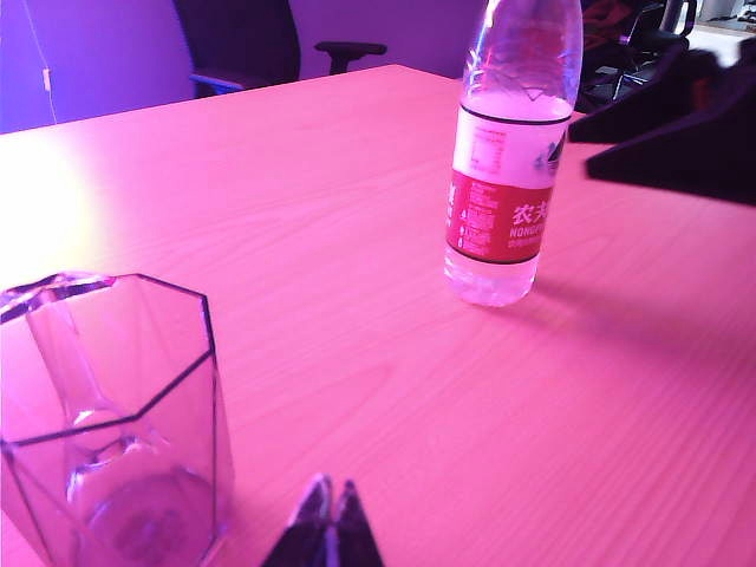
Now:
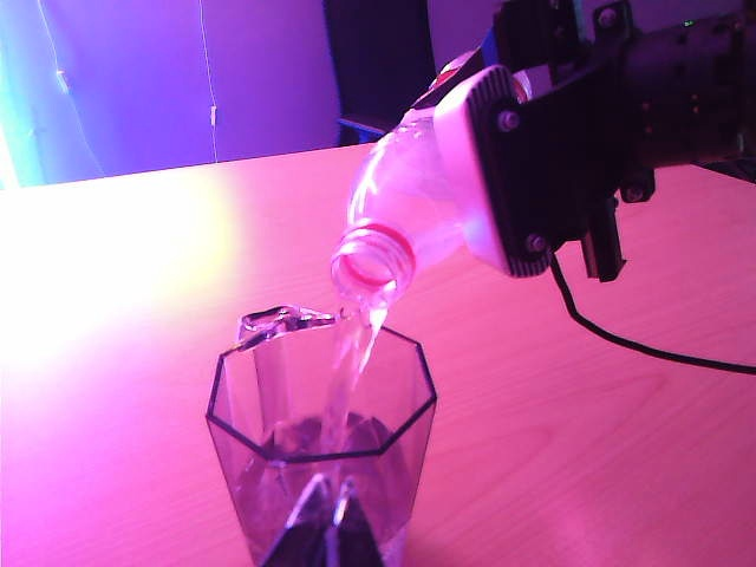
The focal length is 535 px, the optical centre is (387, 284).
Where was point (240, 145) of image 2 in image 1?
[82, 111]
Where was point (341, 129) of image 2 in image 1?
[196, 83]
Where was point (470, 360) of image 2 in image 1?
[313, 311]
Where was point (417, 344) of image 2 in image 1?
[204, 296]
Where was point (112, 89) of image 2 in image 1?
out of view
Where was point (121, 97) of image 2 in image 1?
out of view
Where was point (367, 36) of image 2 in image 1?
out of view
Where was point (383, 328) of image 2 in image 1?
[166, 284]
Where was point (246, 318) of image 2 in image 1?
[6, 290]
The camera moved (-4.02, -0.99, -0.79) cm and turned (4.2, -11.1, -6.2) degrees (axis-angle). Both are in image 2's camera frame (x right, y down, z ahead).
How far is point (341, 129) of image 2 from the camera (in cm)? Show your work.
Same point in image 1: (196, 83)
Lens distortion: small
With the camera's turn undone = (196, 83) rotated by (-4.2, 11.1, 6.2) degrees = (328, 122)
Disparity in x = 328 - 341 = -13 px
Pixels from centre = 328 - 387 = -59 px
Depth = (focal length · move right - pixels from centre · move ahead) / disparity = (535 · (-4.02) - (-59) · (-0.79)) / (-13) = (-2150.7 - 46.61) / (-13) = -2197.31 / (-13) = 169.0 cm
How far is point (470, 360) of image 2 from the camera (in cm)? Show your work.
Same point in image 1: (313, 311)
Lens distortion: small
With the camera's turn undone = (313, 311) rotated by (-4.2, 11.1, 6.2) degrees = (412, 348)
Disparity in x = 412 - 470 = -58 px
Pixels from centre = 412 - 387 = 25 px
Depth = (focal length · move right - pixels from centre · move ahead) / disparity = (535 · (-4.02) - 25 · (-0.79)) / (-58) = (-2150.7 - (-19.75)) / (-58) = -2130.95 / (-58) = 36.7 cm
